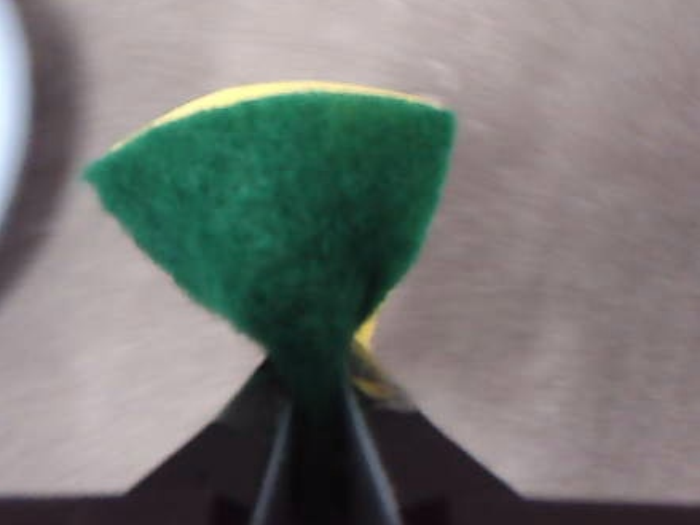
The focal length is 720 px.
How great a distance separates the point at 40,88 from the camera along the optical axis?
0.817 feet

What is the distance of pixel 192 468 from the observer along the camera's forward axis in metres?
0.086

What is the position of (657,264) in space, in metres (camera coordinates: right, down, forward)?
(0.098, 0.000, 0.235)

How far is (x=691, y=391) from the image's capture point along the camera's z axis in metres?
0.227

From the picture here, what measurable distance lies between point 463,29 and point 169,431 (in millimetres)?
168

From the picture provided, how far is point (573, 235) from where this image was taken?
23.7 centimetres

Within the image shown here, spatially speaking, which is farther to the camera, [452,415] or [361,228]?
[452,415]

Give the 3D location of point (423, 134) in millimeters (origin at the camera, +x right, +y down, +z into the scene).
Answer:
(12, -21, 115)

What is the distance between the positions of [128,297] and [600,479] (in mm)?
157

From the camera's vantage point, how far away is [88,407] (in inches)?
8.99

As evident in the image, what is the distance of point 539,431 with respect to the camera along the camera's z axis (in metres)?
0.225

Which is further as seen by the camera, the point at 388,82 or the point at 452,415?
the point at 388,82

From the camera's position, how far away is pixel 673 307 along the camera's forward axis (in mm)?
232

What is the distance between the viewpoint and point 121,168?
0.357 feet

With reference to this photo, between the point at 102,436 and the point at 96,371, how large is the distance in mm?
20

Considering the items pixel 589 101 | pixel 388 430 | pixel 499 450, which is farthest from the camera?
pixel 589 101

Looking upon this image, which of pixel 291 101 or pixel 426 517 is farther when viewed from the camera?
pixel 291 101

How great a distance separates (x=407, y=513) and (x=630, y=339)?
176 millimetres

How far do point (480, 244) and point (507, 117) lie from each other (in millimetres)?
46

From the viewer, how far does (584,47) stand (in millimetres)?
250

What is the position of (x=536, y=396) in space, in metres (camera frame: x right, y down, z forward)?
(0.057, 0.041, 0.227)

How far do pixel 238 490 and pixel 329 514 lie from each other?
0.030 m

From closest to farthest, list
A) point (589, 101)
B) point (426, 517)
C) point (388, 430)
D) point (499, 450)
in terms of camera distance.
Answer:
point (426, 517)
point (388, 430)
point (499, 450)
point (589, 101)
